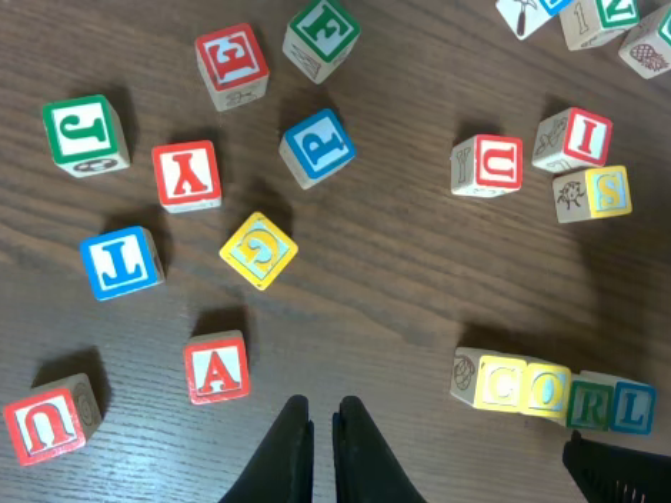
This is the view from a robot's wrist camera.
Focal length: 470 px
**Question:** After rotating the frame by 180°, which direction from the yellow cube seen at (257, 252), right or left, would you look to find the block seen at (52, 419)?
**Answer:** Right.

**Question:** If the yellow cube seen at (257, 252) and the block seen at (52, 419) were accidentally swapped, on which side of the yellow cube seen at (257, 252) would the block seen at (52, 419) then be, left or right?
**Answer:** Right.

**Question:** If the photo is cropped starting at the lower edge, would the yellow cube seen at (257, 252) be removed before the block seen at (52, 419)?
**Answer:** No.

